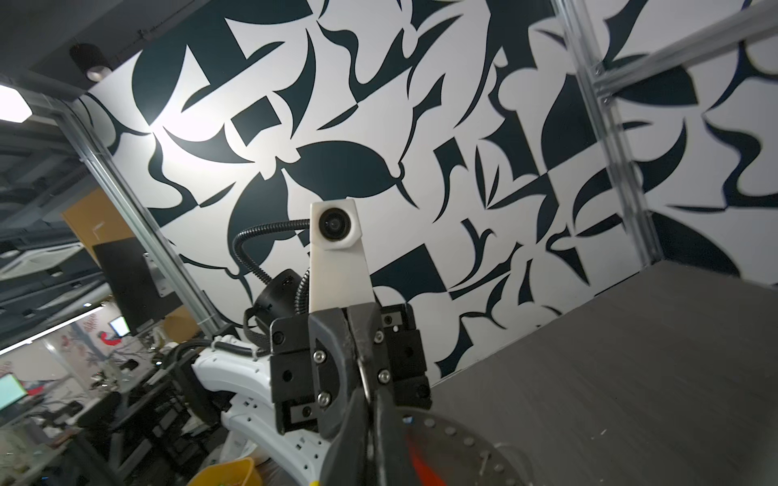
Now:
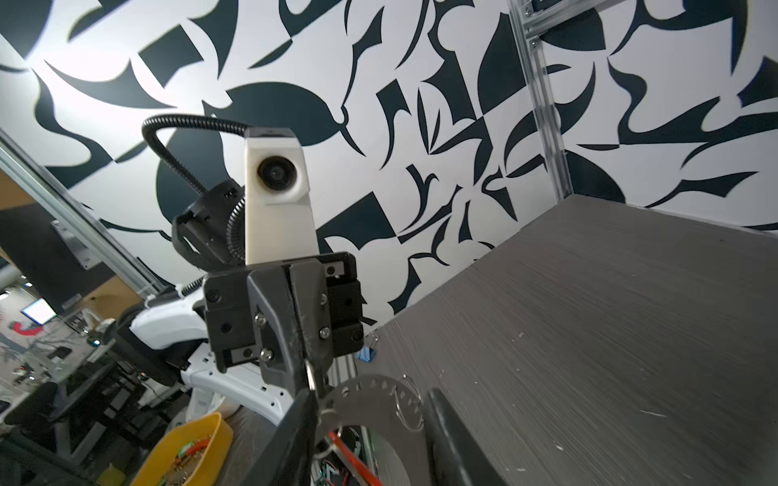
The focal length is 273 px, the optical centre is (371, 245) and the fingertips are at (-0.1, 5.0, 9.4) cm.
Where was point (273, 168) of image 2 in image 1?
[331, 220]
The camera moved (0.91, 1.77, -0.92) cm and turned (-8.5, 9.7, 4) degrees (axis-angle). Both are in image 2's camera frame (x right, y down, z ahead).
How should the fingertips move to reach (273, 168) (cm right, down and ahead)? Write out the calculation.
In image 1: (331, 220)
Lens distortion: small, but non-square pixels can throw off triangulation
Estimated depth ≈ 15.8 cm
Right of the camera ≈ -5.7 cm
Down from the camera ≈ -4.2 cm
Offset = (right, down, depth) − fingertips = (-5.7, -4.2, 15.8) − (-0.1, 5.0, 9.4) = (-5.6, -9.2, 6.4) cm
If I closed now, would that point be between the fingertips? no
